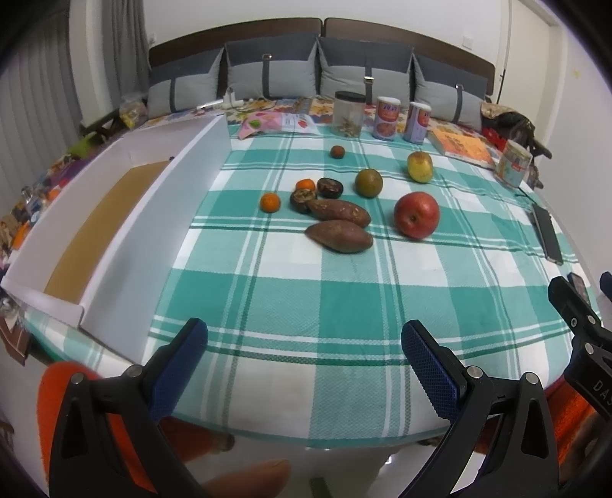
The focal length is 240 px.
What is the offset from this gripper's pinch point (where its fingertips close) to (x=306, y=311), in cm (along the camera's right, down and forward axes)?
(0.4, 2.7, 11.9)

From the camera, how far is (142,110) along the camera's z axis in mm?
1075

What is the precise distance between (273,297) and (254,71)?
4.512 ft

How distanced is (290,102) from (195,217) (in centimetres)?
107.4

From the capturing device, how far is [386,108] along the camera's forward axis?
50.3 centimetres

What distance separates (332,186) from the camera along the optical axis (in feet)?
1.207

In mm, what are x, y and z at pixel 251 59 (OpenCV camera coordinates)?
(-298, -1126, 1013)

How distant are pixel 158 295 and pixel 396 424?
299 millimetres

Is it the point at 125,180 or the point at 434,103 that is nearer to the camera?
the point at 125,180

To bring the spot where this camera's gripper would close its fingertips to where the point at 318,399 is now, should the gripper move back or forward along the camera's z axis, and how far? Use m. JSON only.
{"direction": "forward", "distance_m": 0.057}

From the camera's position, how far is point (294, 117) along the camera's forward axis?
580 millimetres

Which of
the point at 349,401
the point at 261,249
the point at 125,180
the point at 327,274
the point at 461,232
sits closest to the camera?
the point at 349,401

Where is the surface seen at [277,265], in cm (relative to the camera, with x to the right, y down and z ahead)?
(-3.2, 1.4, 29.1)

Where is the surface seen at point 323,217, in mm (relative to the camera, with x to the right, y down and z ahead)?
(28, -51, 327)

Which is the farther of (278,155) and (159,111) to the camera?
(159,111)

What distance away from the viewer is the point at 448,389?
0.200ft

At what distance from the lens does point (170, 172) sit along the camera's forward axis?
261 mm

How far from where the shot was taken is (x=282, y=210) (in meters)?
0.361

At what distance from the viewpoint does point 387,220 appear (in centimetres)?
34.7

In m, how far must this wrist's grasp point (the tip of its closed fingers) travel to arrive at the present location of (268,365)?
0.112

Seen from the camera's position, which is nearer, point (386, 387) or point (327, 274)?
point (386, 387)

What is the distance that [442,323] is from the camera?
233 millimetres

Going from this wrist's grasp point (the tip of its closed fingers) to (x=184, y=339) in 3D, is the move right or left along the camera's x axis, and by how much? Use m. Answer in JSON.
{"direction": "left", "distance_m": 0.049}

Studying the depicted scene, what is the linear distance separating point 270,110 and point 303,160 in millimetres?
744

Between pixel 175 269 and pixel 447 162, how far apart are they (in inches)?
25.94

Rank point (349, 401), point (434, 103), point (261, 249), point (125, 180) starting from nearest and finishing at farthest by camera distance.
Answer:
point (349, 401) → point (261, 249) → point (125, 180) → point (434, 103)

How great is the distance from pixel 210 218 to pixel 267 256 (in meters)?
0.127
